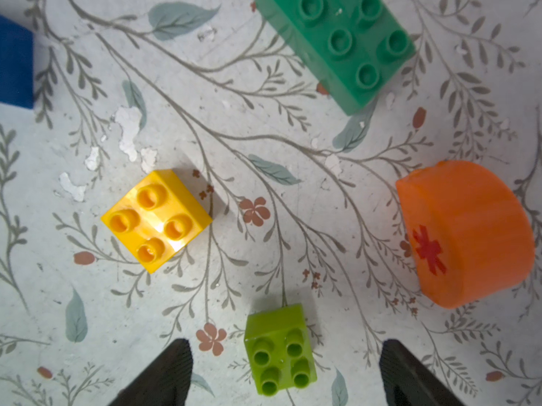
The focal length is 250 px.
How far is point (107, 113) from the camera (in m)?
0.117
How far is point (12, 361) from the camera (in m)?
0.137
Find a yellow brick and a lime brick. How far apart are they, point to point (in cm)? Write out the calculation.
Yellow brick: at (156, 220), depth ≈ 10.8 cm
Lime brick: at (278, 349), depth ≈ 12.3 cm
Gap in the image plane ≈ 8.1 cm
Depth gap = 12.3 - 10.8 = 1.5 cm
Distance = √(gap in the image plane² + depth gap²) = √(8.1² + 1.5²) = 8.2 cm
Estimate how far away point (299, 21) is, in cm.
9.7
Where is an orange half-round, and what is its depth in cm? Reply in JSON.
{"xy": [469, 232], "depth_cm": 9.9}
